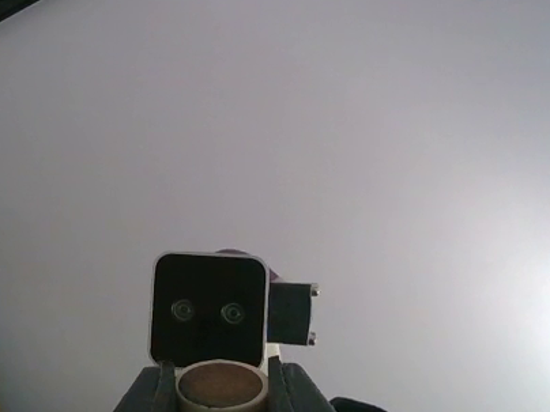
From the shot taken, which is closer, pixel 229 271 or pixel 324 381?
pixel 229 271

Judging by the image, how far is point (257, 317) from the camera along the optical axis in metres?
0.194

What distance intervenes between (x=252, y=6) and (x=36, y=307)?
1.727ft

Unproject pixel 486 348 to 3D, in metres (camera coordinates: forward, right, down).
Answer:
(0.730, 0.276, 0.187)

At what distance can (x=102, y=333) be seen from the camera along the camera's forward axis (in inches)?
28.27

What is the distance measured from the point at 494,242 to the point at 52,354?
24.40 inches

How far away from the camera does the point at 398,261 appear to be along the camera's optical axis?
736mm

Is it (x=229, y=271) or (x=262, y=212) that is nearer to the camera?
(x=229, y=271)

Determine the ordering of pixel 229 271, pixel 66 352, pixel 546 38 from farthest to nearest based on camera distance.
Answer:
pixel 546 38
pixel 66 352
pixel 229 271

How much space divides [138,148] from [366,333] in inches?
15.87

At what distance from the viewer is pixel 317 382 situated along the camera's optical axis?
72.1 cm

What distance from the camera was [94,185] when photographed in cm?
73.5

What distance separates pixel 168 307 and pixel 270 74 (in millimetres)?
602

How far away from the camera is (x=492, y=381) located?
72.8cm

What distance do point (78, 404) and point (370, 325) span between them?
16.28 inches

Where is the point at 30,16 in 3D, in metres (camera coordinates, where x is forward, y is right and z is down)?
(0.751, -0.361, -0.281)

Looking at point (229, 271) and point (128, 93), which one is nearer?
point (229, 271)

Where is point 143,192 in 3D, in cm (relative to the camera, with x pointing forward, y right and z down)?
(73.6, -18.5, -1.9)

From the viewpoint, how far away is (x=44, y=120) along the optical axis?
74.0 centimetres

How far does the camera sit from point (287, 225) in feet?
2.416

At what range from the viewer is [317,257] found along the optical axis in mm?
734

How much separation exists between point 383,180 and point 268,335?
22.46 inches

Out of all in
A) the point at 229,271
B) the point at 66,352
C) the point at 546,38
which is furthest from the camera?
the point at 546,38
